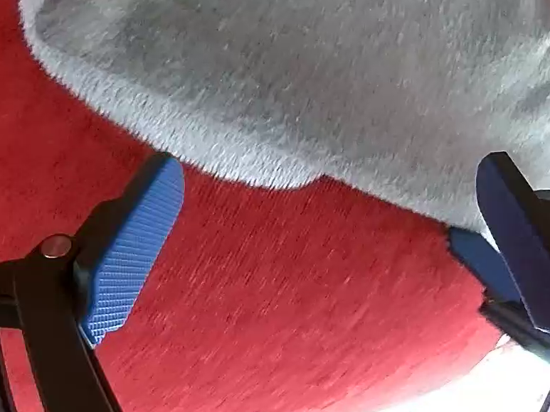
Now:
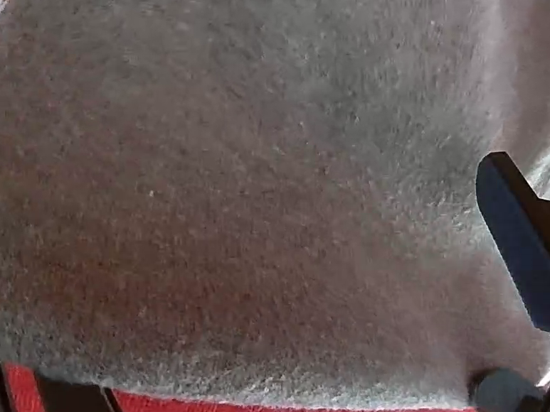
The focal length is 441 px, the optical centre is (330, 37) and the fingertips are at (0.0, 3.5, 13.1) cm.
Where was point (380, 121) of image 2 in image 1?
out of view
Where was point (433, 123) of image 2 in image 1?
out of view
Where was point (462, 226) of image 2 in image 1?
[495, 73]
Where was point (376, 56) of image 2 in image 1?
out of view
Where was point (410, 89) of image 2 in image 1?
out of view
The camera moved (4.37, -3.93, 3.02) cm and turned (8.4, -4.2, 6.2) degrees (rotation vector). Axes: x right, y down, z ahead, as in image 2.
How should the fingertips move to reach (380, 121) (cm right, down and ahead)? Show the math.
Match in image 1: out of view, so can't triangulate
Depth by eye ≈ 12.8 cm
Right of the camera = (x - centre x) · depth / focal length = (380 - 330) · 12.8 / 441 = 1.5 cm
Down from the camera = (y - centre y) · depth / focal length = (121 - 37) · 12.8 / 441 = 2.4 cm
Offset = (right, down, depth) - fingertips = (1.5, 2.4, 12.8) - (0.0, 3.5, 13.1) = (1.5, -1.1, -0.3) cm
Between the fingers? maybe
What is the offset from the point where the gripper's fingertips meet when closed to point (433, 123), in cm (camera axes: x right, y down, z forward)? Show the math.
Match in image 1: out of view, so can't triangulate
Depth by eye ≈ 13.4 cm
Right of the camera = (x - centre x) · depth / focal length = (433 - 330) · 13.4 / 441 = 3.1 cm
Down from the camera = (y - centre y) · depth / focal length = (123 - 37) · 13.4 / 441 = 2.6 cm
Offset = (right, down, depth) - fingertips = (3.1, 2.6, 13.4) - (0.0, 3.5, 13.1) = (3.1, -0.9, 0.3) cm
Between the fingers? maybe
